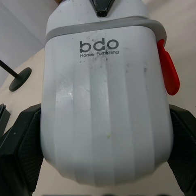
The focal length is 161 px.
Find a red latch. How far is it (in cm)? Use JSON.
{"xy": [168, 73], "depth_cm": 9.2}
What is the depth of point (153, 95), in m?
0.069
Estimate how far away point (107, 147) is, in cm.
6.3
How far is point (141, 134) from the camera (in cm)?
6.3
